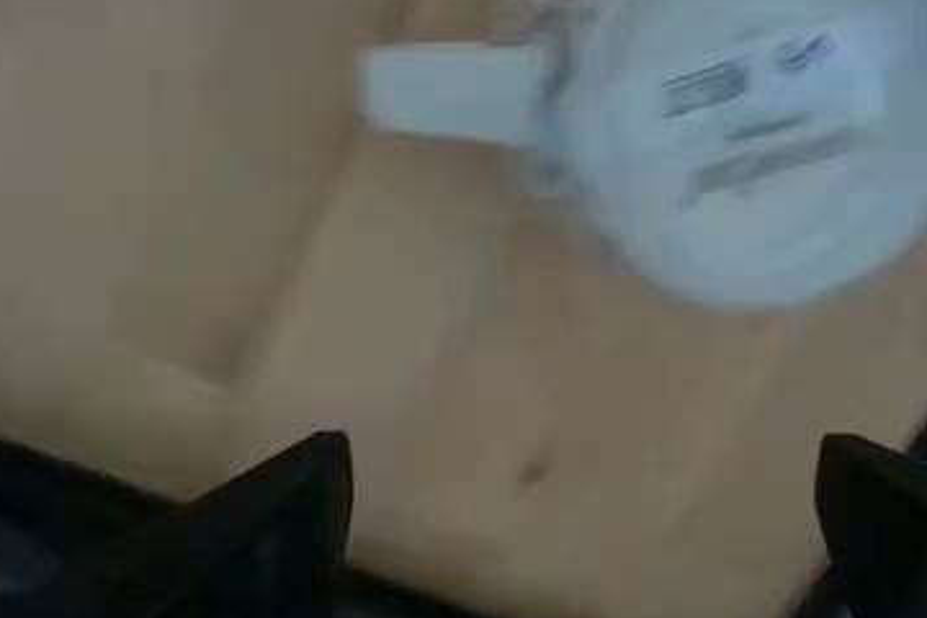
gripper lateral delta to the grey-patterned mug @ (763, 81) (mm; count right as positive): 27
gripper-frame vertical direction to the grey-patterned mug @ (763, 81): up
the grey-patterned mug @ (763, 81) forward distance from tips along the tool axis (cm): 4
